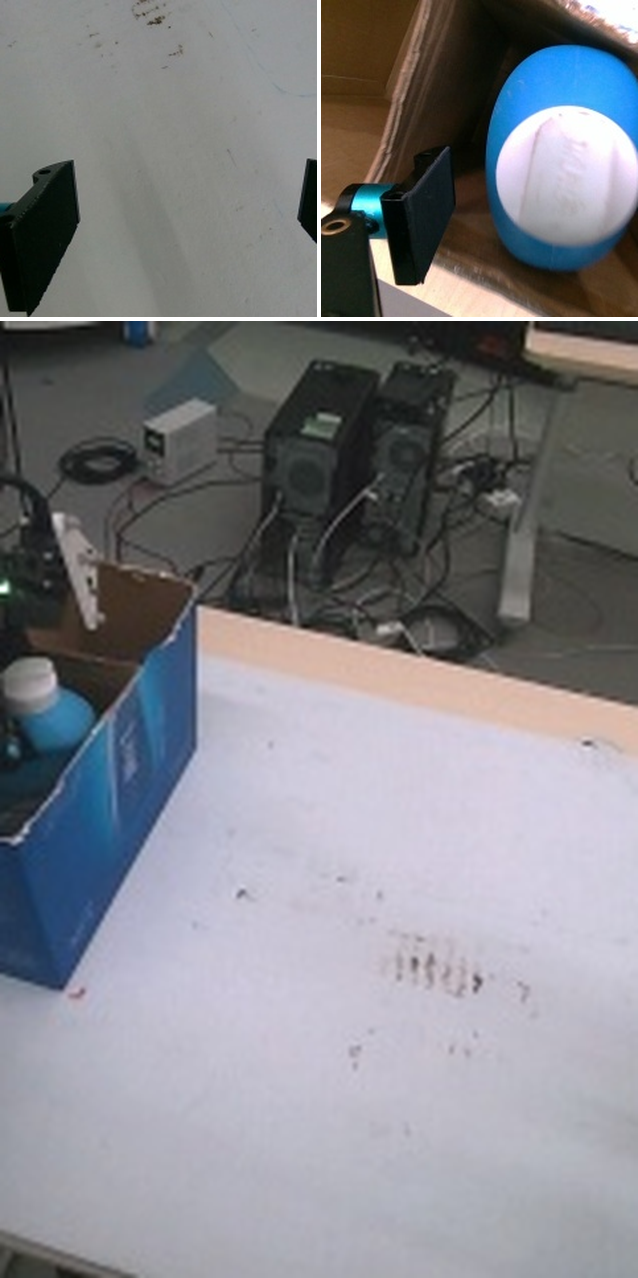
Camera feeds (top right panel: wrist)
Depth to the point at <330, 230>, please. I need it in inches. 2.6in
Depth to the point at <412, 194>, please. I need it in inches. 2.9in
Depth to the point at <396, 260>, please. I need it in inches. 3.0in
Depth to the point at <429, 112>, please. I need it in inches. 5.3in
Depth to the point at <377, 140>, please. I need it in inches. 7.2in
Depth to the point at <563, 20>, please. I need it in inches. 3.4in
